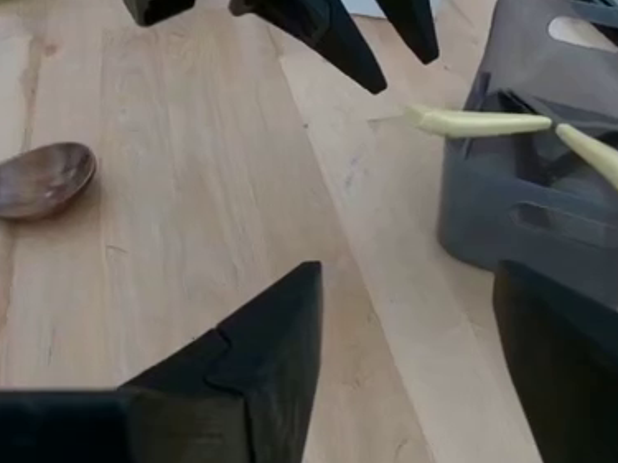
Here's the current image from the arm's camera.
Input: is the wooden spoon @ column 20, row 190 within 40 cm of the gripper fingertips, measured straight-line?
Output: yes
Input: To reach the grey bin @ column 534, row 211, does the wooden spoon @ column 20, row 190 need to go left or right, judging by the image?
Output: right
